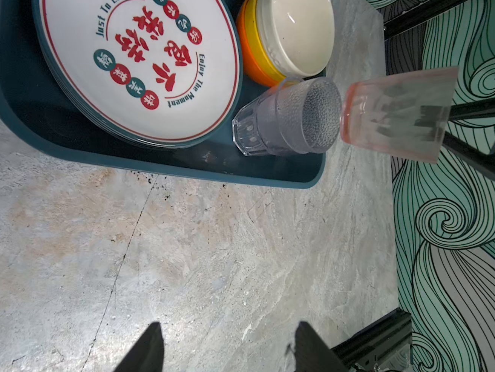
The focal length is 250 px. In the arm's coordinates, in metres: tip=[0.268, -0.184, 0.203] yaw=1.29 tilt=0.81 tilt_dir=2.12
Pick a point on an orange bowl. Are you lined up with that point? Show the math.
Orange bowl: pixel (249, 64)
Where the gripper would land, going straight down: (110, 260)
Gap right in the picture: about 0.137 m
Gap up in the picture: about 0.213 m
Picture right, in the arm's axes = (cos(yaw), sin(yaw)) = (cos(1.29), sin(1.29)) = (0.277, 0.961)
Picture up, in the arm's axes = (-sin(yaw), cos(yaw)) = (-0.961, 0.277)
Move = gap right * picture right + gap up * picture up = 0.137 * (0.277, 0.961) + 0.213 * (-0.961, 0.277) = (-0.167, 0.191) m
Goal = tip + move = (0.268, -0.184) + (-0.167, 0.191) = (0.101, 0.007) m
Length of the move = sqrt((-0.167)^2 + 0.191^2) = 0.254 m
Lined up (within 0.02 m)? 0.254 >= 0.02, so no
